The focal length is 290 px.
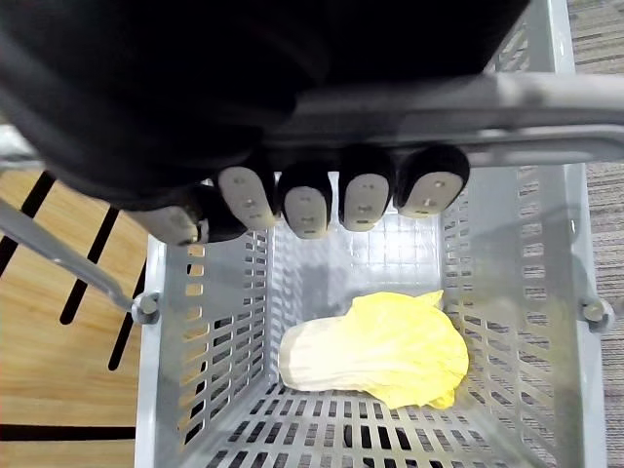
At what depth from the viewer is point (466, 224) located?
286 millimetres

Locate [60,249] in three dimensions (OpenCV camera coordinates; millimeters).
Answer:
(-117, 2, 140)

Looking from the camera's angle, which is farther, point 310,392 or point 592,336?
point 310,392

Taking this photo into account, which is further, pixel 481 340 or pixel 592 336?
pixel 481 340

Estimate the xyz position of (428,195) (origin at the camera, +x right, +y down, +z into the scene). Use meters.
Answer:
(0.036, -0.014, 0.085)

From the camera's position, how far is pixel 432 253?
36.7 cm

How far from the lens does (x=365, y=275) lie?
14.80 inches

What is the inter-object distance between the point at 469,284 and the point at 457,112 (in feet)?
0.879

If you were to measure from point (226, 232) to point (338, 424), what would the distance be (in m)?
0.230

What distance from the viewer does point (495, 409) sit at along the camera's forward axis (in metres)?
0.245

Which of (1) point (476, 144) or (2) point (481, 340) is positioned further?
(2) point (481, 340)

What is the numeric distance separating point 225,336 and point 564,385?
0.791ft

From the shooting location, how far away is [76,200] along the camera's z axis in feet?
1.315

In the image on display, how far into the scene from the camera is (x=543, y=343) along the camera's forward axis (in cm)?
18.7

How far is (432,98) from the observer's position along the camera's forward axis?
64 mm

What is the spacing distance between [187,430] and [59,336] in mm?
258

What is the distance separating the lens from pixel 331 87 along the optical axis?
6.7cm

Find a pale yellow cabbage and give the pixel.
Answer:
(381, 346)
